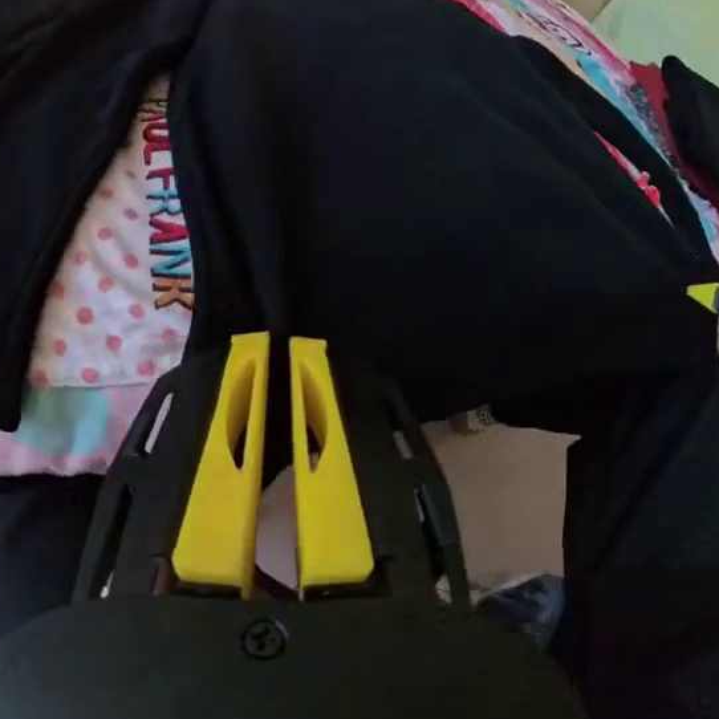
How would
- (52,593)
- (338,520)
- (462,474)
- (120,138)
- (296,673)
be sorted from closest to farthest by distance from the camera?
(296,673)
(338,520)
(52,593)
(120,138)
(462,474)

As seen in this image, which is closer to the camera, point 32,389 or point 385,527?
point 385,527

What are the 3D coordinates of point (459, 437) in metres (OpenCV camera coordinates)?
(0.280, 0.212, 1.022)

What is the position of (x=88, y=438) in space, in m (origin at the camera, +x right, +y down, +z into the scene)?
(-0.149, 0.046, 0.170)

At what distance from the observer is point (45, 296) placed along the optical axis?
150 millimetres

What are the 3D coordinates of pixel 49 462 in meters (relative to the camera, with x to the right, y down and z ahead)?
(-0.178, 0.064, 0.166)

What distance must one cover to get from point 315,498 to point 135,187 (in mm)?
213

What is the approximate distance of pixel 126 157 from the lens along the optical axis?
18.9 cm

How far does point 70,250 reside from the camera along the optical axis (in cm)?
15.9

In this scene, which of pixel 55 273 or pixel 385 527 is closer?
pixel 385 527

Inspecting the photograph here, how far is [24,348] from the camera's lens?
0.141 meters

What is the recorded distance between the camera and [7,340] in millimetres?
135

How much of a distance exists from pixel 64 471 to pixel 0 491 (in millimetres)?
50

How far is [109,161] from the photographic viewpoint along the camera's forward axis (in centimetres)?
18.1

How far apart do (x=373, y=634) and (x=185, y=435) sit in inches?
2.32

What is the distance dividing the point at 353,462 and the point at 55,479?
21.5cm

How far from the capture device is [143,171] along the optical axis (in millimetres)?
190

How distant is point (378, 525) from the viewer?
72mm

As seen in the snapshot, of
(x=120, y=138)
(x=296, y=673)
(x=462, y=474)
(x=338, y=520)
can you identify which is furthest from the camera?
(x=462, y=474)

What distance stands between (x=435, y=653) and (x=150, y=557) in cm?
5.2

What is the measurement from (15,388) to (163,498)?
0.156 meters

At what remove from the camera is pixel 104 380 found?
0.528 ft

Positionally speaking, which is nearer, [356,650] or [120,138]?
[356,650]
